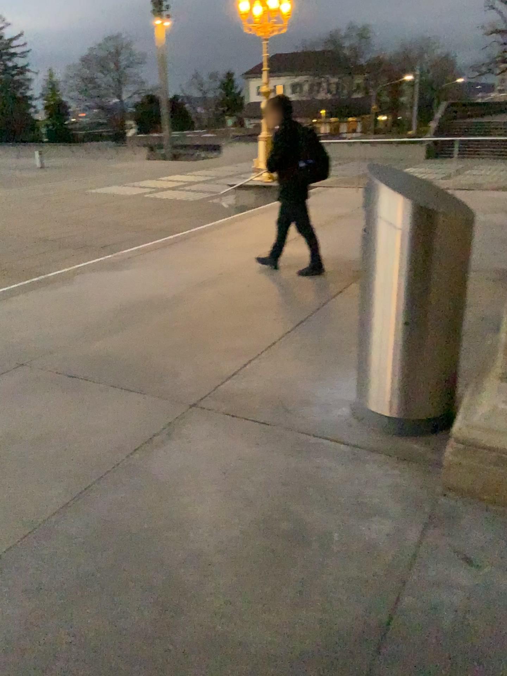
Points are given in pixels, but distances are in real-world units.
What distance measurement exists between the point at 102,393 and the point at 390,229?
6.30 ft

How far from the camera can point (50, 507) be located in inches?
93.6

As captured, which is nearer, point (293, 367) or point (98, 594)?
point (98, 594)

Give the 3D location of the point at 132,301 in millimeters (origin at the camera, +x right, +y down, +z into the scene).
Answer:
(-1066, -262, 4973)

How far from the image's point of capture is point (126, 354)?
390cm

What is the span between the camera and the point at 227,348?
392 cm

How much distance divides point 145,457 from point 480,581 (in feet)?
5.03

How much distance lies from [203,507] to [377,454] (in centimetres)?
87

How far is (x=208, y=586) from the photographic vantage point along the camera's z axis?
194cm

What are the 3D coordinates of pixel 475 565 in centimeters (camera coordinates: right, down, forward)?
(79, 83, 200)

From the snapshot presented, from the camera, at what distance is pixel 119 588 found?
1942mm

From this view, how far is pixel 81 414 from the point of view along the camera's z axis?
311cm

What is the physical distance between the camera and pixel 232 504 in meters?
2.35

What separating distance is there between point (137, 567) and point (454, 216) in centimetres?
190

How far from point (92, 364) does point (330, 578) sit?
2.33m

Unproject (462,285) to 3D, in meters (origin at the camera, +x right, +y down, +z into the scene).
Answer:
(0.93, -0.20, 2.50)

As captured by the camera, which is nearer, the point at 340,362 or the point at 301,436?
the point at 301,436

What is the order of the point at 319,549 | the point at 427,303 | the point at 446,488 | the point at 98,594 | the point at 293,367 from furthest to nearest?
the point at 293,367 > the point at 427,303 > the point at 446,488 > the point at 319,549 > the point at 98,594

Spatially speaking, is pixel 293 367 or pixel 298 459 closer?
pixel 298 459

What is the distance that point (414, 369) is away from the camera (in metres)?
2.67

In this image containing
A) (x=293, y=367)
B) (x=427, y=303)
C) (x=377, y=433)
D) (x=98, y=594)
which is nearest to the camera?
(x=98, y=594)

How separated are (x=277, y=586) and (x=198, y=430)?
3.64 ft

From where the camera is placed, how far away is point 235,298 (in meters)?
4.90
